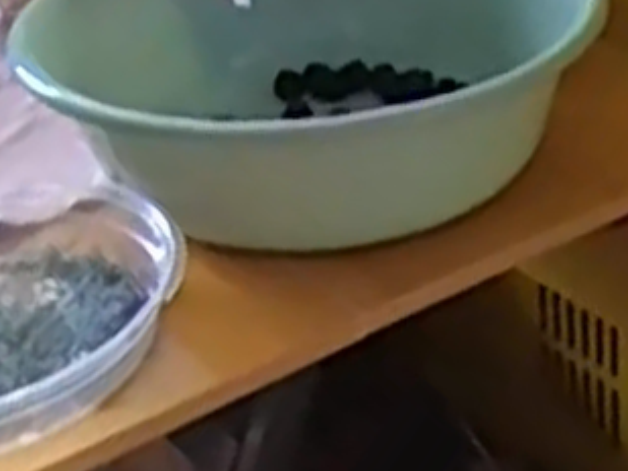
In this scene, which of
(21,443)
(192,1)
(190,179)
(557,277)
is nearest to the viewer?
(21,443)

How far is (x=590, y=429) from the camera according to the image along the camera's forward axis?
1.52 meters

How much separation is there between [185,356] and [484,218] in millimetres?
207

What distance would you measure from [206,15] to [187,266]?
0.27 metres

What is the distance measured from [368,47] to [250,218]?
0.25 m

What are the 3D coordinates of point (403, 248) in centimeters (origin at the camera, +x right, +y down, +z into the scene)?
(5.3, 0.8, 89.9)

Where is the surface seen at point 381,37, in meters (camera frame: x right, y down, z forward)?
(0.050, -0.146, 1.115)

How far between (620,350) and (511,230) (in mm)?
537

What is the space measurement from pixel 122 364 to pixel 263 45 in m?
0.35

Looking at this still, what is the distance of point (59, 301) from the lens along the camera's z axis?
0.86 meters

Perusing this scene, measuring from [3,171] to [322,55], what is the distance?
0.26 m

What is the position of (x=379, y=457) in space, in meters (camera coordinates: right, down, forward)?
(0.070, 0.241, 1.624)

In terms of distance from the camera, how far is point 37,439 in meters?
0.76

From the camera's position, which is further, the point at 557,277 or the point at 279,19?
the point at 557,277

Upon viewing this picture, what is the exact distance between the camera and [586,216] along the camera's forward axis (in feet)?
2.94

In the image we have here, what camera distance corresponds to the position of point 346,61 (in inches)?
42.99

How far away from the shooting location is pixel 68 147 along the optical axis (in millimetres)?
1181

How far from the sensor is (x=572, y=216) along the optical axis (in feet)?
2.95

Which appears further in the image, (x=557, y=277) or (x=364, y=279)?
(x=557, y=277)

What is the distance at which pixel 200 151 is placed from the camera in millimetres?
848

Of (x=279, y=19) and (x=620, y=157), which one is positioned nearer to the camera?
(x=620, y=157)

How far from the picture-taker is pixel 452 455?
1.61 m

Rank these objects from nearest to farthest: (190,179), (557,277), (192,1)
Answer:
(190,179) → (192,1) → (557,277)
